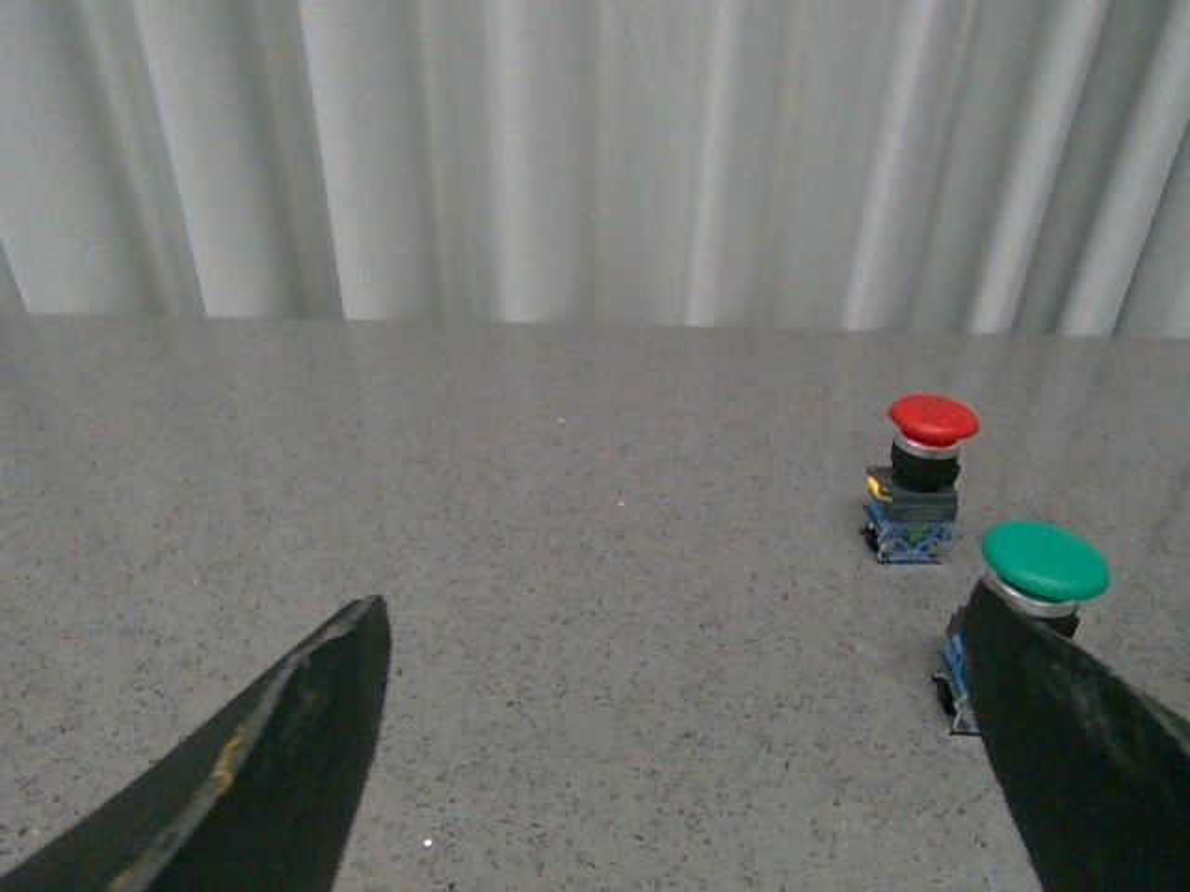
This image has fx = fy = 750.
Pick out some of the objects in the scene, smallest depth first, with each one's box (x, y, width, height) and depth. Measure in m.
- green push button: [982, 520, 128, 82], 0.242 m
- red push button: [889, 394, 91, 56], 0.326 m
- white curtain: [0, 0, 1190, 336], 0.602 m

